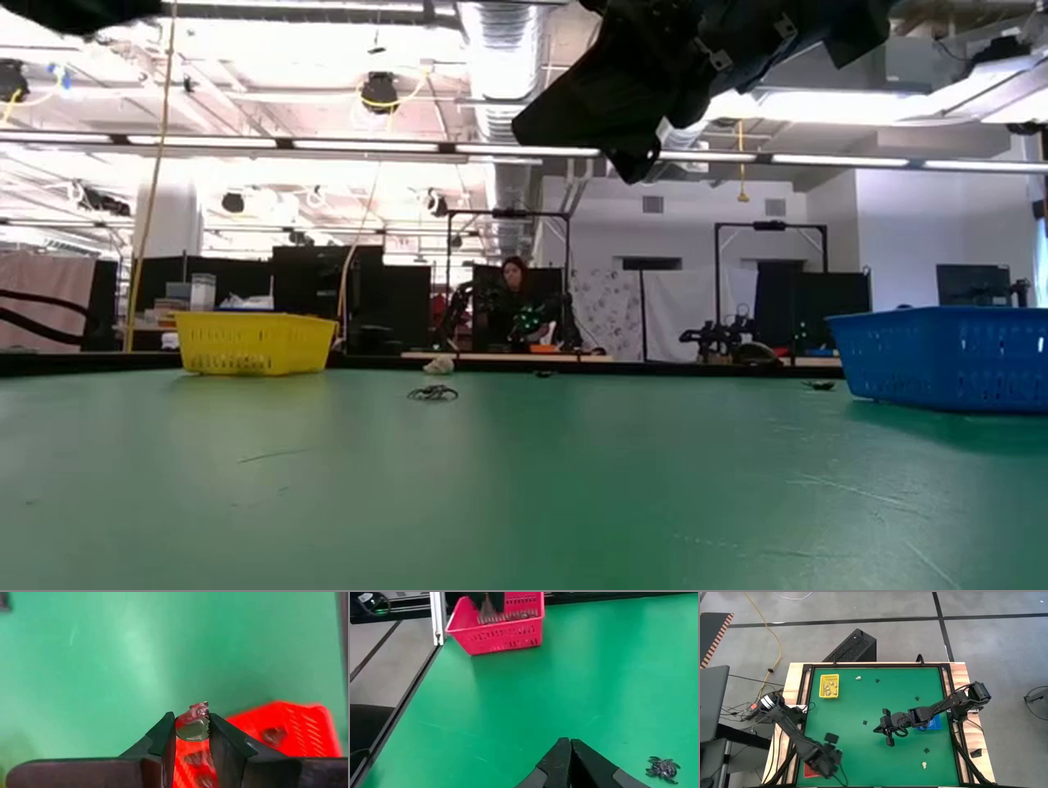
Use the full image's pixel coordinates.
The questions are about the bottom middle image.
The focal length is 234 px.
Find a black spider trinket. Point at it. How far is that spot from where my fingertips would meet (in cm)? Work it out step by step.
Where the fingertips would meet: pixel (572, 747), depth ≈ 10.9 cm
Black spider trinket: pixel (664, 768), depth ≈ 23.3 cm
Forward = object depth − fingertip depth = 23.3 − 10.9 = 12.4 cm
Right of the fingertips ≈ 10.5 cm
Down from the fingertips ≈ 4.3 cm
Straight-line distance = √(forward² + right² + down²) = √(12.4² + 10.5² + 4.3²) = 16.8 cm
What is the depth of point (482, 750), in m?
0.278
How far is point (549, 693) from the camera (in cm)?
32.1
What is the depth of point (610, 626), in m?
0.403
